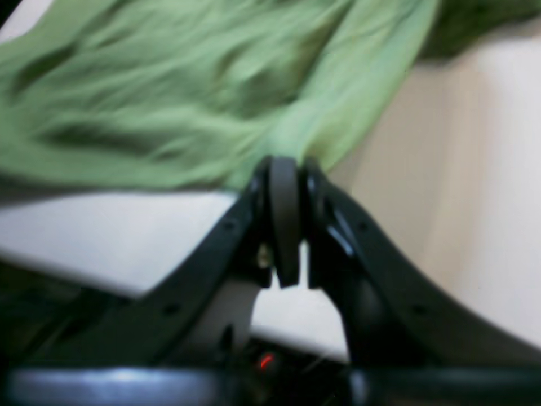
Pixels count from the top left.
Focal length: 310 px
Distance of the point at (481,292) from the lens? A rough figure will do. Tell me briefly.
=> I'd estimate 17 centimeters.
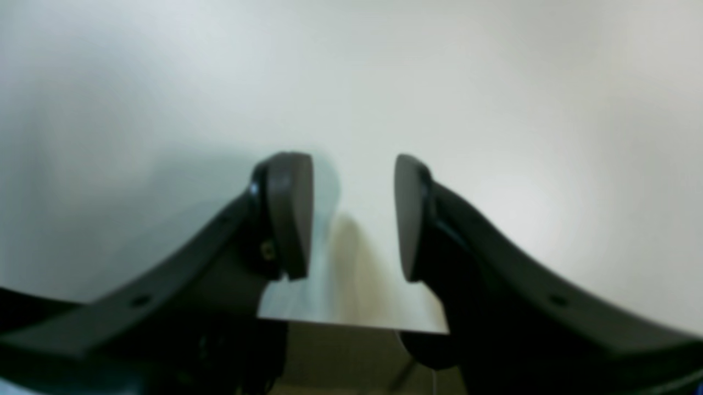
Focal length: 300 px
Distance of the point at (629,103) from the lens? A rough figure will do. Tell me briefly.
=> I'd estimate 16 centimeters.
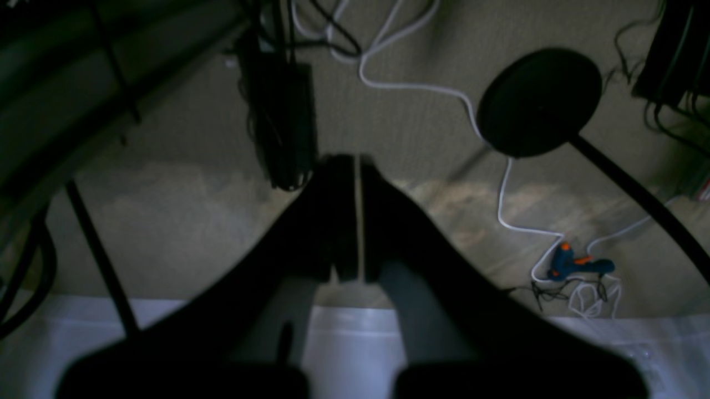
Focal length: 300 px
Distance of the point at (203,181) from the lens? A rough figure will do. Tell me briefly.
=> I'd estimate 69 centimeters.
